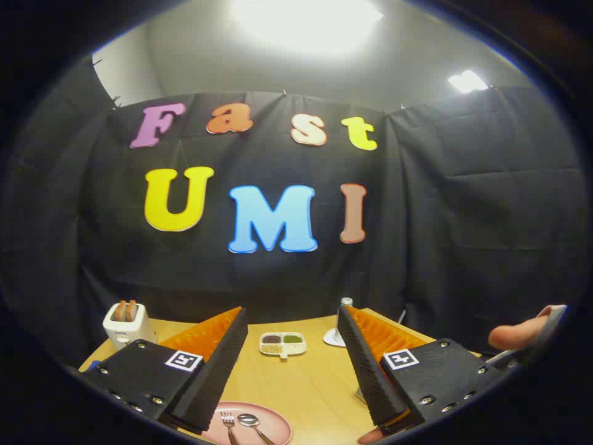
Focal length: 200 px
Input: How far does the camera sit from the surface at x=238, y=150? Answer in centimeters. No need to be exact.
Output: 75 cm
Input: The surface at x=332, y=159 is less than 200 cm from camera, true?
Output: yes
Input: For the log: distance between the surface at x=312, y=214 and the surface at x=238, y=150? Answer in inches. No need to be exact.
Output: 17 in
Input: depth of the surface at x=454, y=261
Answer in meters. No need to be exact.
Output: 0.69 m
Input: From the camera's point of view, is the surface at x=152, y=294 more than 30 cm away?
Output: yes
